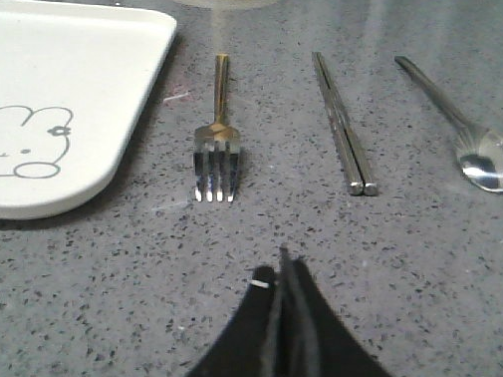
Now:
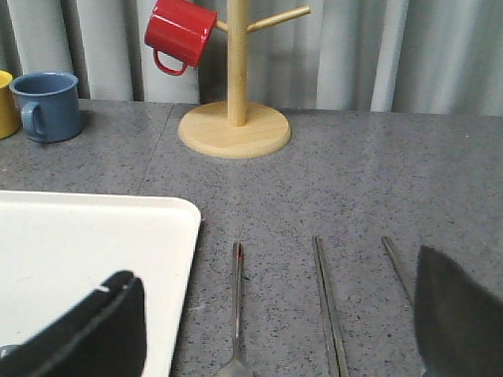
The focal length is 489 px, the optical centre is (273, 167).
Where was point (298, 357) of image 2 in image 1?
[297, 138]
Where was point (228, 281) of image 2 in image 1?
[210, 80]
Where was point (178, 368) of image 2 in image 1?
[144, 140]
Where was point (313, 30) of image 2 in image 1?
out of view
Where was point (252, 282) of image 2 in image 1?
[240, 82]
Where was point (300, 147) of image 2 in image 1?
out of view
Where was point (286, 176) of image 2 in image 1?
[280, 12]
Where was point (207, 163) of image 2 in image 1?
out of view
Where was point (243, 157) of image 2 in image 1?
out of view
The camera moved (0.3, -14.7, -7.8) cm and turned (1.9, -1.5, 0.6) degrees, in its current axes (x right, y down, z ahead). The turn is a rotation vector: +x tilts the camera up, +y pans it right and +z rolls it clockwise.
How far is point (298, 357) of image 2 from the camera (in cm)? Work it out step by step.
In image 1: (297, 138)
Lens distortion: small
Corrected for the turn = (297, 138) rotated by (-1.9, 1.5, -0.6) degrees = (310, 154)
Parallax in y = 154 - 357 = -203 px
Pixels from centre = 154 - 167 = -13 px
Depth = (focal length × move down - pixels from centre × move ahead) / parallax = (489 × (-14.7) - (-13) × (-7.8)) / (-203) = (-7188.3 - 101.4) / (-203) = -7289.7 / (-203) = 35.9 cm
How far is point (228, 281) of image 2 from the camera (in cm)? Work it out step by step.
In image 1: (210, 80)
Lens distortion: small
Corrected for the turn = (210, 80) rotated by (-1.9, 1.5, -0.6) degrees = (222, 97)
Parallax in y = 97 - 281 = -184 px
Pixels from centre = 97 - 167 = -70 px
Depth = (focal length × move down - pixels from centre × move ahead) / parallax = (489 × (-14.7) - (-70) × (-7.8)) / (-184) = (-7188.3 - 546) / (-184) = -7734.3 / (-184) = 42.0 cm
